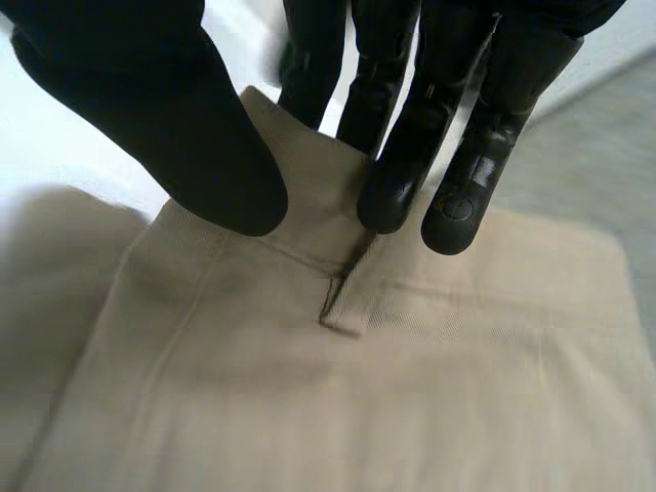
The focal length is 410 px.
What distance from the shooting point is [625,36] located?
70.6 centimetres

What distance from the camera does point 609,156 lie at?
68.3 cm

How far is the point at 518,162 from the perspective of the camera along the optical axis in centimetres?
78.9

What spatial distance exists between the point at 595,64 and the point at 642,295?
453 millimetres

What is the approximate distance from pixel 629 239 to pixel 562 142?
0.759 ft

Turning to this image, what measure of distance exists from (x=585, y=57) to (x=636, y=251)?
391mm

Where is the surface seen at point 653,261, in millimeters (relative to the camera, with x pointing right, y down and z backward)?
(474, 28, -576)

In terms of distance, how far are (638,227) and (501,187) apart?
0.239 meters

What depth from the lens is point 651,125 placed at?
2.170 ft

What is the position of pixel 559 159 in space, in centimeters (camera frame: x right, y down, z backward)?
(43.2, -15.3, -73.7)

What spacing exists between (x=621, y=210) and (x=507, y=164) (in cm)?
22.5

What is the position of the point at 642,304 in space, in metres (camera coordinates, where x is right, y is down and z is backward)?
(0.448, 0.088, -0.564)

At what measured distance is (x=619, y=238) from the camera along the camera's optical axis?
2.024 feet

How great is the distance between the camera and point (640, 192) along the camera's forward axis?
62.6 centimetres

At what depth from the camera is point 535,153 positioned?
0.776 meters

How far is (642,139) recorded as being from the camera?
66.0cm

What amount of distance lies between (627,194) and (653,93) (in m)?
0.199

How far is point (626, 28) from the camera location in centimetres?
69.6
